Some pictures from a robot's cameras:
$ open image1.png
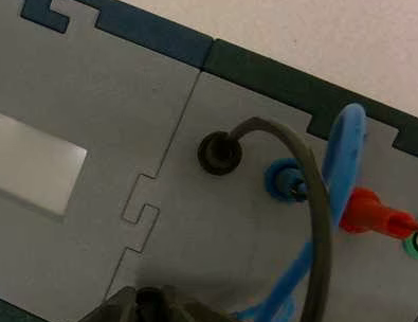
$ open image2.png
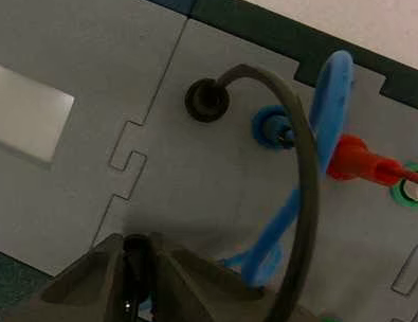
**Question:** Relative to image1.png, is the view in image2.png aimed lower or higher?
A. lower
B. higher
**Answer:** A

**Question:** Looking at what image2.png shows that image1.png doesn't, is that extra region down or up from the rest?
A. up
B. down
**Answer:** B

